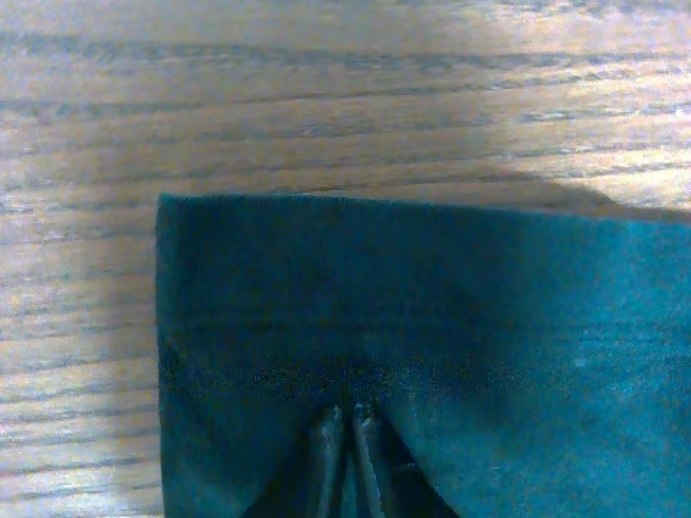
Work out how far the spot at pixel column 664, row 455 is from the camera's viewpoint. 10.3 cm
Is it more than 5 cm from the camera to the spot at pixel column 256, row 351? yep
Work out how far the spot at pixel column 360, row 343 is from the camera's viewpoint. 9.7 cm
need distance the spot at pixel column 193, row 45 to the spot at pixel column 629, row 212 9.7 cm
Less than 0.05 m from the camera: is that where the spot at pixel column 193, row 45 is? nope
